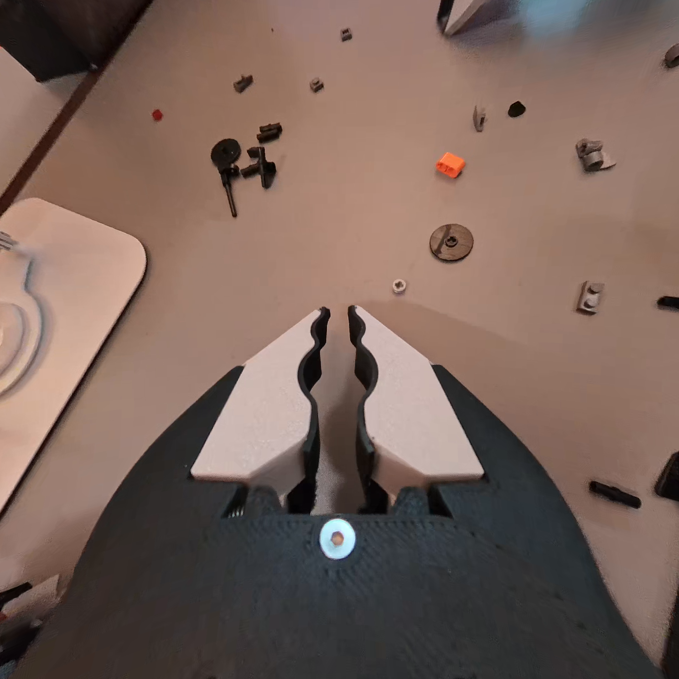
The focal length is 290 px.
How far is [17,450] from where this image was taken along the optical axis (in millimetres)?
188

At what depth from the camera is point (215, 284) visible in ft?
0.638

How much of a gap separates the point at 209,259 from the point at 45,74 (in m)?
0.299

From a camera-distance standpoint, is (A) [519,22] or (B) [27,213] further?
(B) [27,213]

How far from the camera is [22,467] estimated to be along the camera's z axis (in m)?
0.183

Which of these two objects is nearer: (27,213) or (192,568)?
(192,568)

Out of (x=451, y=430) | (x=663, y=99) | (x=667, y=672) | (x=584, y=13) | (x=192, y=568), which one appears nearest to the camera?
(x=192, y=568)

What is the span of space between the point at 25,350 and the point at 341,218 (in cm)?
23.8

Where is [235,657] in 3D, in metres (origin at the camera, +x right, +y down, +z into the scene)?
(-0.014, 0.042, 0.038)

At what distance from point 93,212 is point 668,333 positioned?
0.383m

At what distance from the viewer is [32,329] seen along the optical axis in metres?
0.205

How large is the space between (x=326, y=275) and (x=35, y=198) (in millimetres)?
273

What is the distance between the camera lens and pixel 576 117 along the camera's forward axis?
173mm

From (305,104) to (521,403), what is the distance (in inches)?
9.90

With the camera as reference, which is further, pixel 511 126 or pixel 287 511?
pixel 511 126

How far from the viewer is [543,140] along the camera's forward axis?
17.3cm

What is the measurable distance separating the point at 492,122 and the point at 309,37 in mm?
171

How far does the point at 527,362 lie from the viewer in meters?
0.146

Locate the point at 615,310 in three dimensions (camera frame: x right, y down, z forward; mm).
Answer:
(138, -14, 143)

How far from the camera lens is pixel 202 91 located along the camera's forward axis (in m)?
0.244

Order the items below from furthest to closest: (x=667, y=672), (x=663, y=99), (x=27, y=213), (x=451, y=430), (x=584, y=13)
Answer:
(x=27, y=213) > (x=584, y=13) > (x=663, y=99) > (x=667, y=672) > (x=451, y=430)

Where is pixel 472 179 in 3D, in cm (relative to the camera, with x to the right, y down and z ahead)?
(8.2, -9.8, 17.6)

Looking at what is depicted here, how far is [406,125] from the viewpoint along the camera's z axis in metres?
0.196
